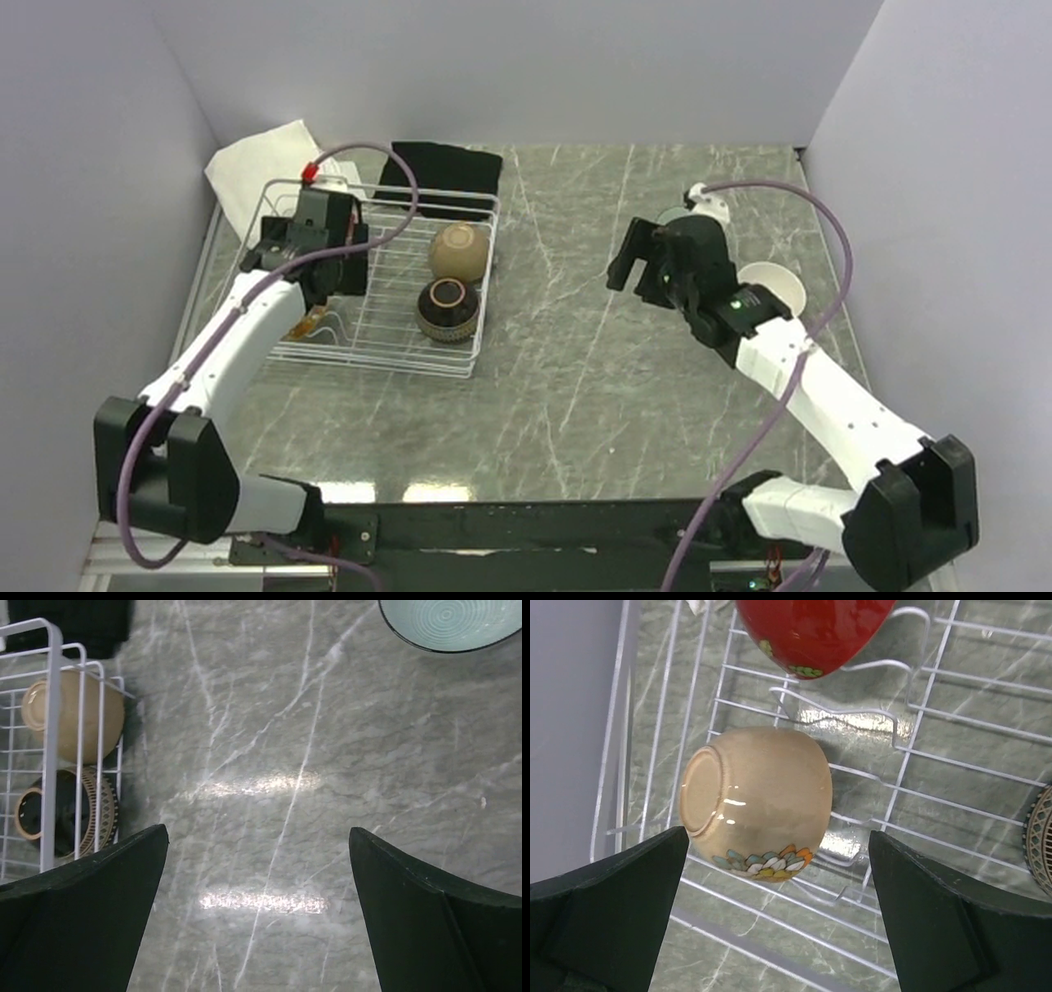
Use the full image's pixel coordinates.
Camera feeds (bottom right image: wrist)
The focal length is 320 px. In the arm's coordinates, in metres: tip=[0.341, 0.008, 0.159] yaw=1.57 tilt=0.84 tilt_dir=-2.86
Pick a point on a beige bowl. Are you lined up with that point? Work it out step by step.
Beige bowl: at (758, 800)
Where the gripper would land if lowered straight down: (800, 822)
Error right in the picture ≈ -0.022 m
Error up in the picture ≈ 0.013 m
Picture right, in the arm's axes = (cos(yaw), sin(yaw)) = (cos(1.57), sin(1.57)) = (0.001, 1.000)
Picture up, in the arm's axes = (-sin(yaw), cos(yaw)) = (-1.000, 0.001)
Move = error right · picture right + error up · picture up = -0.022 · (0.001, 1.000) + 0.013 · (-1.000, 0.001) = (-0.013, -0.022) m
New position = tip + move = (0.341, 0.008) + (-0.013, -0.022) = (0.328, -0.014) m
Length of the move = √((-0.013)² + (-0.022)²) = 0.026 m
Lined up (within 0.02 m)? 0.026 ≥ 0.02, so no
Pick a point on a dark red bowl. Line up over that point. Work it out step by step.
Dark red bowl: at (810, 633)
Where the gripper would land if lowered straight down: (800, 822)
Error right in the picture ≈ 0.004 m
Error up in the picture ≈ 0.106 m
Picture right, in the arm's axes = (cos(yaw), sin(yaw)) = (cos(1.57), sin(1.57)) = (0.001, 1.000)
Picture up, in the arm's axes = (-sin(yaw), cos(yaw)) = (-1.000, 0.001)
Move = error right · picture right + error up · picture up = 0.004 · (0.001, 1.000) + 0.106 · (-1.000, 0.001) = (-0.106, 0.004) m
New position = tip + move = (0.341, 0.008) + (-0.106, 0.004) = (0.235, 0.012) m
Length of the move = √((-0.106)² + 0.004²) = 0.106 m
Lined up to begin with (within 0.02 m)? 0.106 ≥ 0.02, so no
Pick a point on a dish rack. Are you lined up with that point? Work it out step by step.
Dish rack: at (921, 706)
Where the gripper would land if lowered straight down: (800, 822)
Error right in the picture ≈ 0.071 m
Error up in the picture ≈ 0.082 m
Picture right, in the arm's axes = (cos(yaw), sin(yaw)) = (cos(1.57), sin(1.57)) = (0.001, 1.000)
Picture up, in the arm's axes = (-sin(yaw), cos(yaw)) = (-1.000, 0.001)
Move = error right · picture right + error up · picture up = 0.071 · (0.001, 1.000) + 0.082 · (-1.000, 0.001) = (-0.082, 0.071) m
New position = tip + move = (0.341, 0.008) + (-0.082, 0.071) = (0.259, 0.079) m
Length of the move = √((-0.082)² + 0.071²) = 0.108 m
Lined up (within 0.02 m)? 0.108 ≥ 0.02, so no
